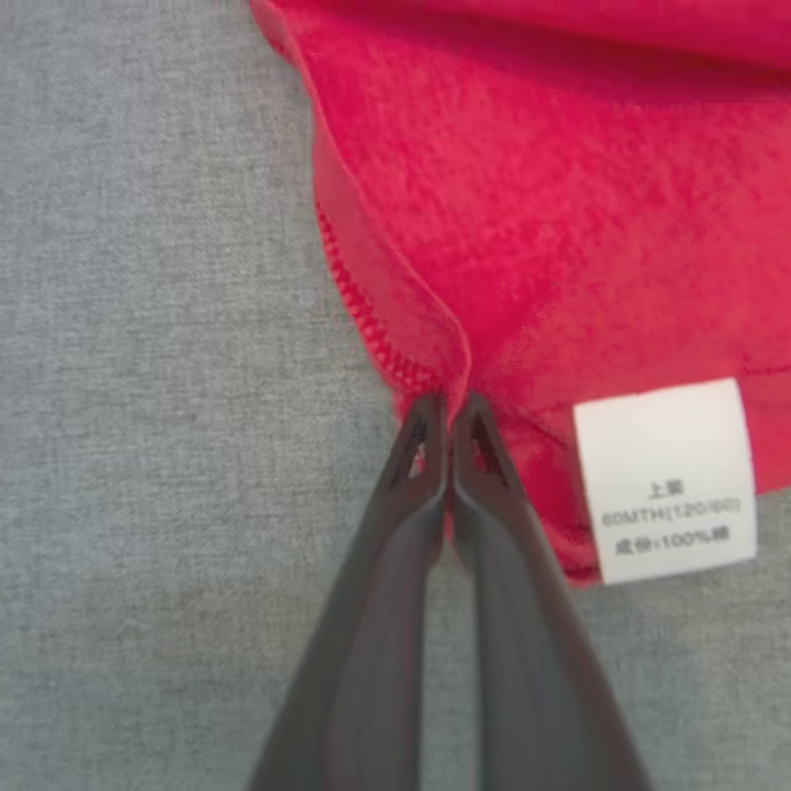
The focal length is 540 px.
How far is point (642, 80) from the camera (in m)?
0.106
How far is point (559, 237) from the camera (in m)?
0.105
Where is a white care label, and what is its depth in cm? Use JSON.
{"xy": [661, 441], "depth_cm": 8.6}
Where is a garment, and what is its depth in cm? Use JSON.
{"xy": [783, 196], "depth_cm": 10.1}
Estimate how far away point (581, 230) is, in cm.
10.5
